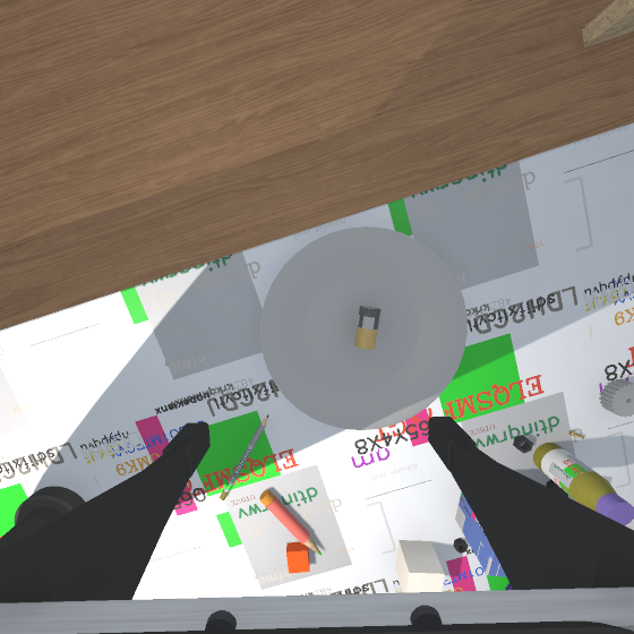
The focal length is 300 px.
- the nut seen at (524,446) depth: 41.1 cm
- the marker seen at (288,520) depth: 41.2 cm
- the plate seen at (328,322) depth: 37.9 cm
